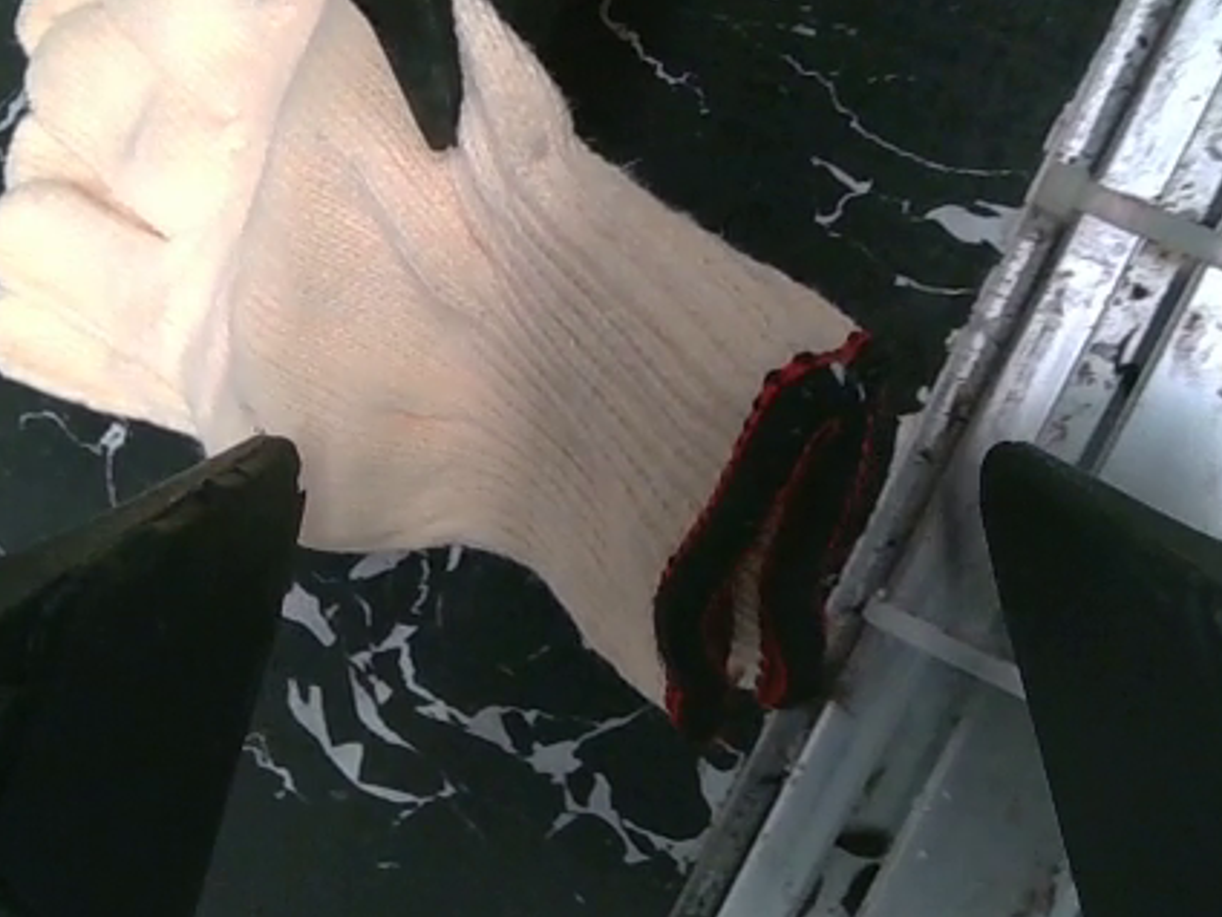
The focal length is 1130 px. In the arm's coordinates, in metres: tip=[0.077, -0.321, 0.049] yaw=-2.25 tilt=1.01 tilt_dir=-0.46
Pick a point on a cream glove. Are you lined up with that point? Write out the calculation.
Cream glove: pixel (508, 359)
Spot straight below the gripper: (638, 468)
Offset right in the image ≈ -0.012 m
Offset up in the image ≈ 0.013 m
Image right, in the arm's axes = (cos(yaw), sin(yaw)) = (cos(-2.25), sin(-2.25)) = (-0.628, -0.778)
Image up, in the arm's axes = (-sin(yaw), cos(yaw)) = (0.778, -0.628)
Move = offset right * image right + offset up * image up = -0.012 * (-0.628, -0.778) + 0.013 * (0.778, -0.628) = (0.018, 0.001) m
New position = tip + move = (0.077, -0.321) + (0.018, 0.001) = (0.095, -0.320) m
Distance to move = sqrt(0.018^2 + 0.001^2) = 0.018 m
Lined up (within 0.02 m)? 0.018 < 0.02, so yes
